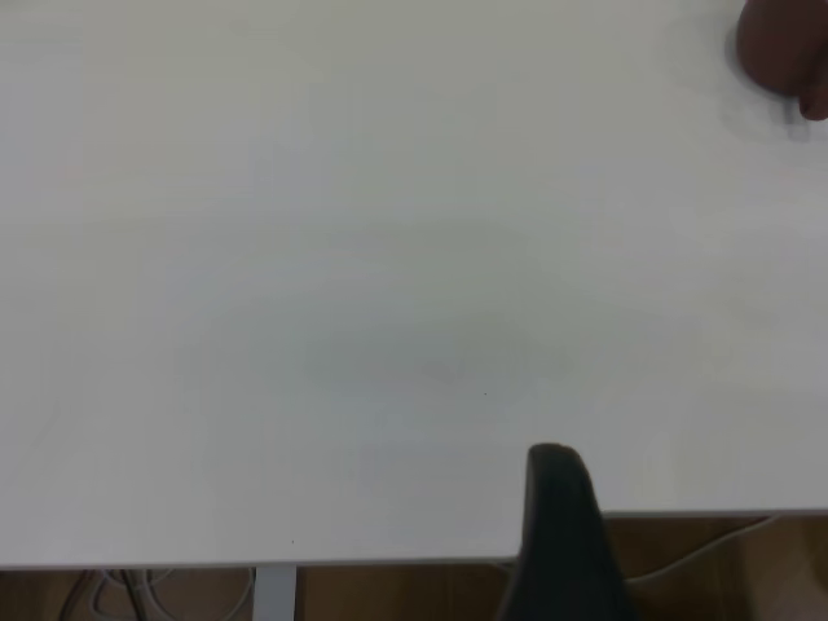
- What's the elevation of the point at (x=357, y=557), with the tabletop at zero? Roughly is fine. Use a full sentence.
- The point at (x=357, y=557) is 0 inches above the tabletop.
